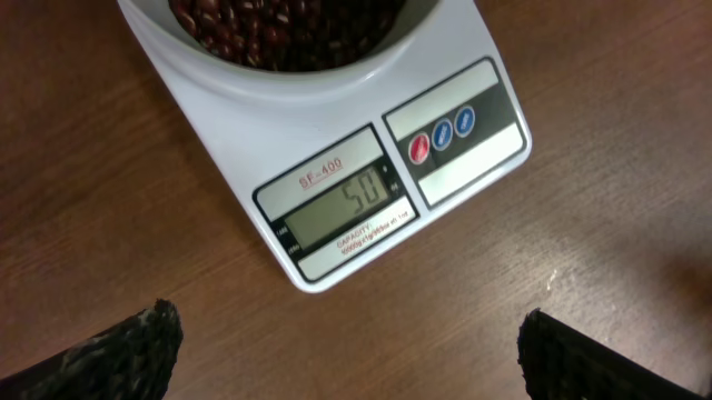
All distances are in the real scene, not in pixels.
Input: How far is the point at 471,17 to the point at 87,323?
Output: 9.7 in.
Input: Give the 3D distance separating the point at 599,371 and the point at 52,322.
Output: 8.8 in.
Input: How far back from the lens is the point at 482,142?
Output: 7.6 in.
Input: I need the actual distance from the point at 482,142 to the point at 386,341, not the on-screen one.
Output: 4.8 in.
